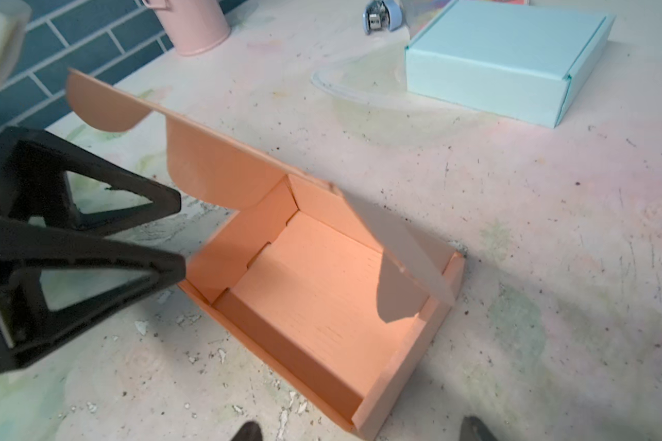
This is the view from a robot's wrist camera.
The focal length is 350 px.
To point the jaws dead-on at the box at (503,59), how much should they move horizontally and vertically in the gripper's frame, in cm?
13.0 cm right, 8.1 cm up
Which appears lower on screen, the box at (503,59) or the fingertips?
the fingertips
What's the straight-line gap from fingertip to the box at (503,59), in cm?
30.8 cm
